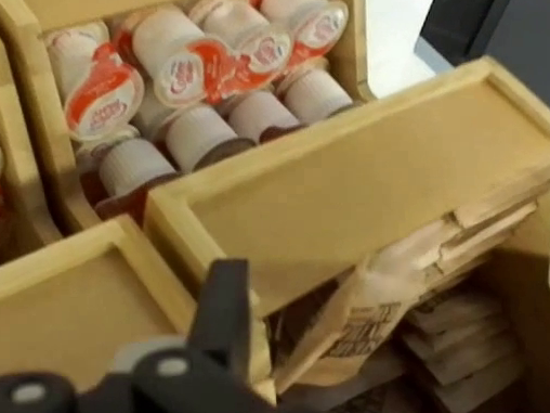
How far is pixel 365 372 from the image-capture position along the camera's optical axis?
31.8 centimetres

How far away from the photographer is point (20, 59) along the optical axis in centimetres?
27.7

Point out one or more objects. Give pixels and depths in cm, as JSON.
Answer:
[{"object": "brown paper sachet", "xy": [357, 315], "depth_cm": 25.5}]

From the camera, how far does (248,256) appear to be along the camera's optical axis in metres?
0.239

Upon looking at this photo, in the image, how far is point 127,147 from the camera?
327 mm

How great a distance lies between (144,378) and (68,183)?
0.196m

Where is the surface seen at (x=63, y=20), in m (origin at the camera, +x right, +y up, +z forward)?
(-0.075, 0.066, 0.288)

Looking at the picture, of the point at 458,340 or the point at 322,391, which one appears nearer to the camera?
the point at 322,391

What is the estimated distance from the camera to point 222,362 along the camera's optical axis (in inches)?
4.98

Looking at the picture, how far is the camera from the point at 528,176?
29.1 centimetres

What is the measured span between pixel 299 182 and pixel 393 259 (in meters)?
0.040

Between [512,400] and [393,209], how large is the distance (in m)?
0.141

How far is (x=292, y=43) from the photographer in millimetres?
353

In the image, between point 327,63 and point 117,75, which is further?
point 327,63

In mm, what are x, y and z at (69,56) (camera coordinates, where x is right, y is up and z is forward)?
(-73, 53, 288)

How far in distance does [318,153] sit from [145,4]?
9.2cm

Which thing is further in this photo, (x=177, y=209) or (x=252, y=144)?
(x=252, y=144)

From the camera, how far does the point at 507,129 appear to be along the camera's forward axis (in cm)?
30.1
